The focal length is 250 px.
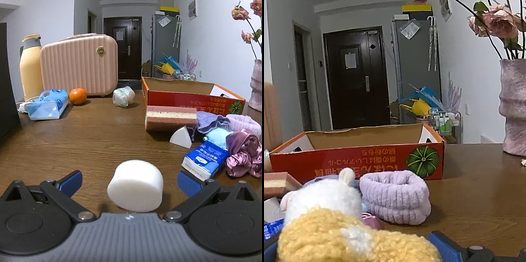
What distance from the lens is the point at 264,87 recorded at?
24.75 inches

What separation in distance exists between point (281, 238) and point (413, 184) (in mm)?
223

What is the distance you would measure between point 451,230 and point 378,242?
0.679 feet

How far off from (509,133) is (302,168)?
50.2cm

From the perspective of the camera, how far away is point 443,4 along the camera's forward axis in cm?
223.2

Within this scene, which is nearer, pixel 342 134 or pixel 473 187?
pixel 473 187

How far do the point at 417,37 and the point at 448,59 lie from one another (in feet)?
2.32

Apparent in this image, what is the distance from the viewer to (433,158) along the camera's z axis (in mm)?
439

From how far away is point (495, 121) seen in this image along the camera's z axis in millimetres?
1351

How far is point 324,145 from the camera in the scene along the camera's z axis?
65.5 cm

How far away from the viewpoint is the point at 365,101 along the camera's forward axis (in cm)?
494.4

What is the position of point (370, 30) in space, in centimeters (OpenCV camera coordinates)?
(-43.2, -203.1, 466.8)

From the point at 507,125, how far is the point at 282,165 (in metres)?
0.54

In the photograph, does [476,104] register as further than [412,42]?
No

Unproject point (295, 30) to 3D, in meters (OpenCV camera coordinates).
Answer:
(-1.532, -1.703, 3.605)

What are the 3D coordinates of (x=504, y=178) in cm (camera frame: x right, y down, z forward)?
(21.1, 8.2, 43.8)

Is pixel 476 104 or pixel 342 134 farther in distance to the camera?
pixel 476 104

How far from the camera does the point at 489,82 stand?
1.41m

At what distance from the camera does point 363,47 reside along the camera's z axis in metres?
4.75

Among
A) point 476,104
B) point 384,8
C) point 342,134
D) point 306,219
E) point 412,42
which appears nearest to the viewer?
point 306,219

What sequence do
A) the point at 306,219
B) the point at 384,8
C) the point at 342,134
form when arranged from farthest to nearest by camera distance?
the point at 384,8, the point at 342,134, the point at 306,219

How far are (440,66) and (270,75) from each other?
6.774ft

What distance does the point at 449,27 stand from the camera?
2.27 meters
